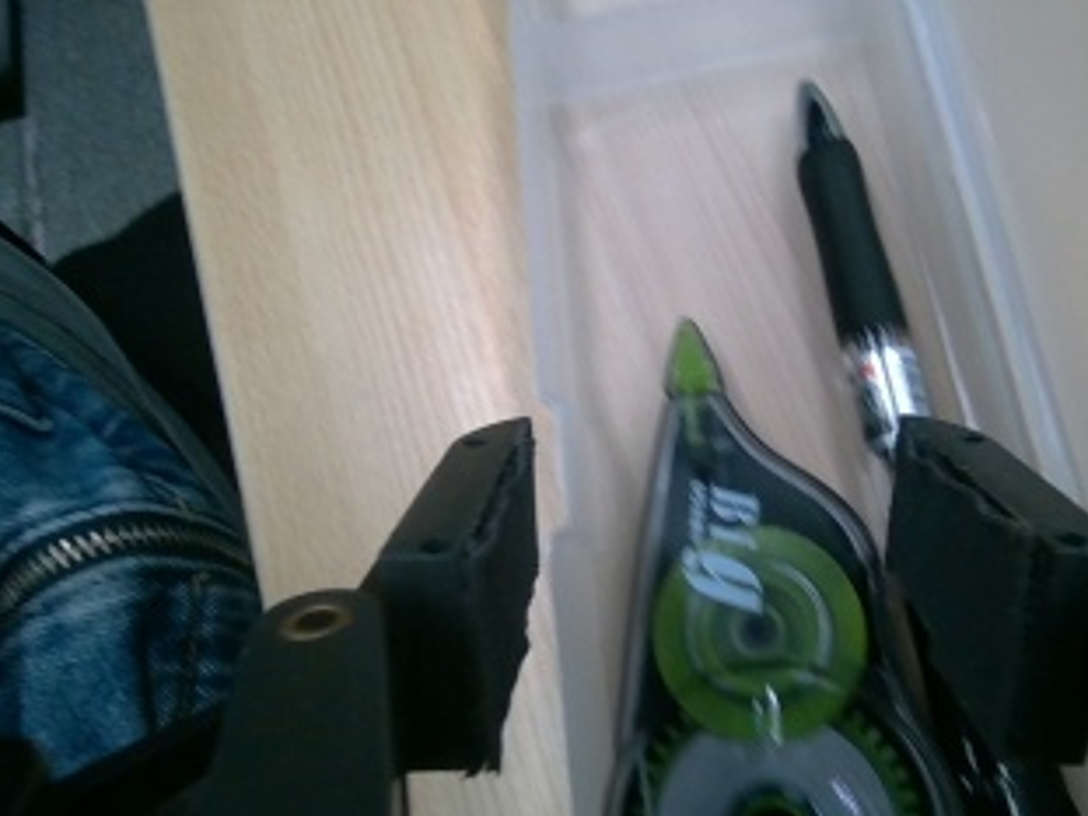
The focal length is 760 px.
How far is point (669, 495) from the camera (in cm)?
11.3
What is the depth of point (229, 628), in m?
0.174
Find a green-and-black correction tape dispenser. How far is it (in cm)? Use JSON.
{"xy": [757, 614], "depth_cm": 9.0}
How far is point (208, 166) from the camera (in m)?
0.169
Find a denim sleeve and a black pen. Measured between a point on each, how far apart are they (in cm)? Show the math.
Denim sleeve: pixel (64, 541), depth ≈ 15.8 cm
Black pen: pixel (855, 246), depth ≈ 13.2 cm
Difference in the image plane ≈ 16.8 cm
Depth difference = 15.8 − 13.2 = 2.6 cm
Total distance = √(difference in the image plane² + depth difference²) = √(16.8² + 2.6²) = 17.0 cm
